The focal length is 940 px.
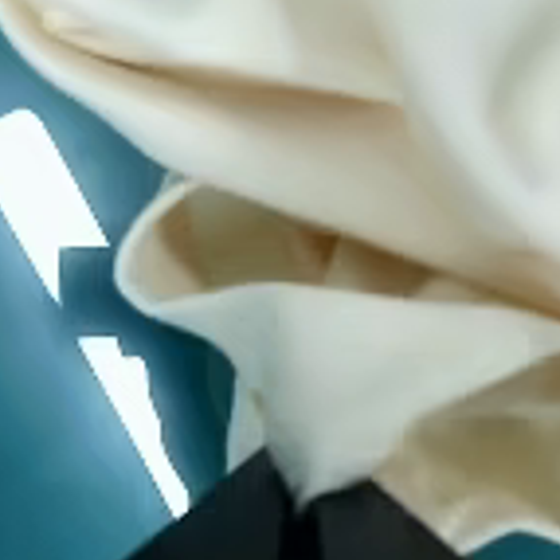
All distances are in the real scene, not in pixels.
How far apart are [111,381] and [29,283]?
0.100 ft

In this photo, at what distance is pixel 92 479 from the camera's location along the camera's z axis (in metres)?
0.235

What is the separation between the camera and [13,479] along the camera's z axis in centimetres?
23.4

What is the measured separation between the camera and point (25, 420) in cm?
23.1

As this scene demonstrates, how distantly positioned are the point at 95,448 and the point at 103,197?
6.2 cm

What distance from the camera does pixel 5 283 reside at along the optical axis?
22.5 cm

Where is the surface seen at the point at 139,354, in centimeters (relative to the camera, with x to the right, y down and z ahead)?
(-3.4, 1.8, 23.0)

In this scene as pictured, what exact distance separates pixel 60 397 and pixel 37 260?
3.4cm

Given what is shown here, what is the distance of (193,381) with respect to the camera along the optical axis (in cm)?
23.1

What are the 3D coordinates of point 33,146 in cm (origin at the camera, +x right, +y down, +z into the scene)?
(-5.7, -3.1, 21.9)

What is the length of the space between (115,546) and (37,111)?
0.357 ft

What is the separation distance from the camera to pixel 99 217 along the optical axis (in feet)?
0.730

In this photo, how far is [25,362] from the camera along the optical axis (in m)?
0.229

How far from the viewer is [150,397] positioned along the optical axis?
0.760 ft

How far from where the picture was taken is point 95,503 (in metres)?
0.236

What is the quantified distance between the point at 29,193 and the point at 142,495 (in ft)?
0.260

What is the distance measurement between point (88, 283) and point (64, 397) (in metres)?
0.029

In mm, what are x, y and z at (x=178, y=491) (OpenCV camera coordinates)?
(-26, 53, 236)
